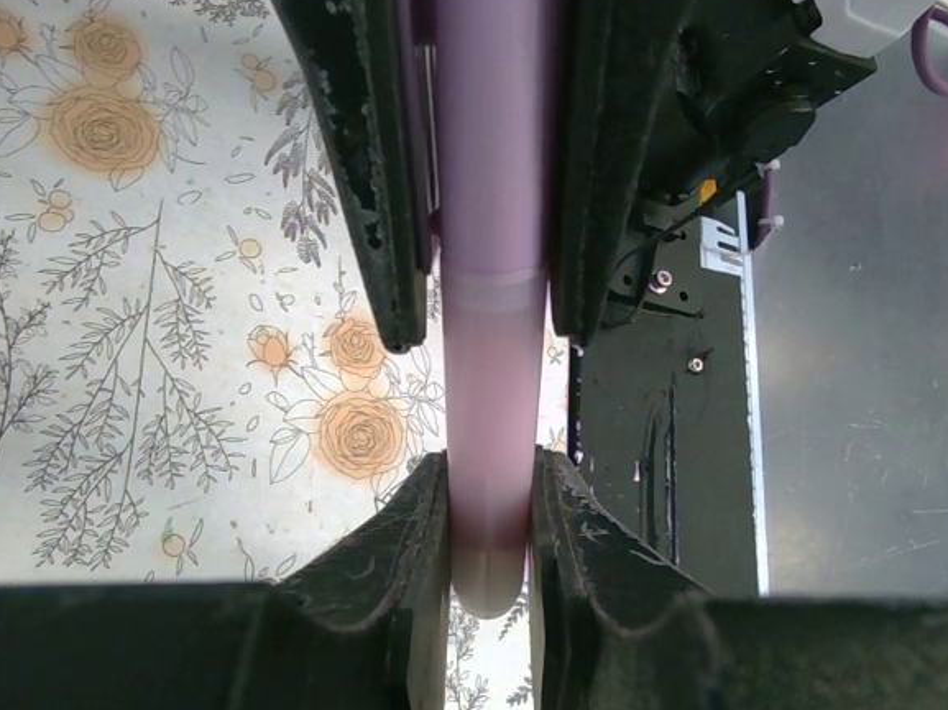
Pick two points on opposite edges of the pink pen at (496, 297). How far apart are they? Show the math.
True size ≈ 1.3 cm
Endpoints: (444, 297), (544, 297)
Size in the image = 544 - 444 = 100 px
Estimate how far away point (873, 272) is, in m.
0.520
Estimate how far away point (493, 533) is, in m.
0.120
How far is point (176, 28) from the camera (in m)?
0.329
